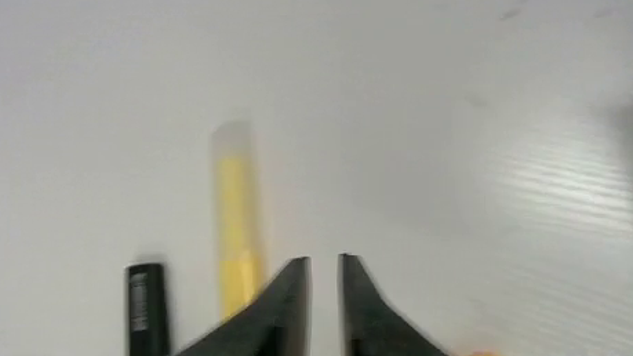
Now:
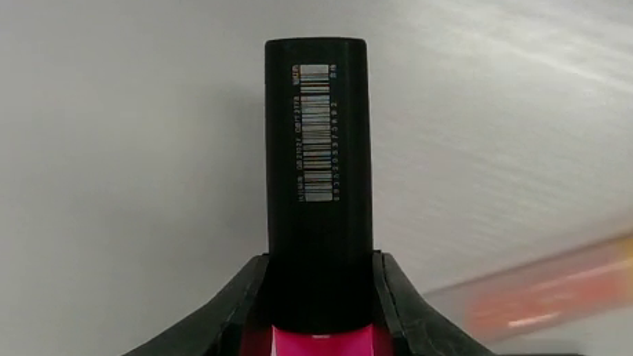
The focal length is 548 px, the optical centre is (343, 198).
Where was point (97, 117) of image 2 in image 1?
[113, 264]
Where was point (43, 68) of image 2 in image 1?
[89, 233]
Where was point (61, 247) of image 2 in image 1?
[82, 345]
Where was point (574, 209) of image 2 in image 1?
hidden
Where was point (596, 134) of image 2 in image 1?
[421, 289]
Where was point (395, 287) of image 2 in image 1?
on the gripper
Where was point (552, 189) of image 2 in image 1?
hidden
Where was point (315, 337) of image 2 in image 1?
moved
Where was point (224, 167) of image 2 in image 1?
[179, 299]
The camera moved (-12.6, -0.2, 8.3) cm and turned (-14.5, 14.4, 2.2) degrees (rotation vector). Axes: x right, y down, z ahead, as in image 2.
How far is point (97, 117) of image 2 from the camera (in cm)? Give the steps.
Same point in image 1: (113, 264)
Lens distortion: small
Corrected for the turn = (113, 264) rotated by (14.5, -14.4, -2.2) degrees = (-72, 136)
Parallax in x = -72 - 97 = -169 px
Pixels from centre = -72 - 343 = -415 px
Depth = (focal length × move right - pixels from centre × move ahead) / parallax = (548 × (-12.6) - (-415) × 8.3) / (-169) = (-6904.8 - (-3444.5)) / (-169) = -3460.3 / (-169) = 20.5 cm
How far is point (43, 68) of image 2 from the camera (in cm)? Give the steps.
Same point in image 1: (89, 233)
Lens distortion: small
Corrected for the turn = (89, 233) rotated by (14.5, -14.4, -2.2) degrees = (-112, 101)
Parallax in x = -112 - 43 = -155 px
Pixels from centre = -112 - 343 = -455 px
Depth = (focal length × move right - pixels from centre × move ahead) / parallax = (548 × (-12.6) - (-455) × 8.3) / (-155) = (-6904.8 - (-3776.5)) / (-155) = -3128.3 / (-155) = 20.2 cm
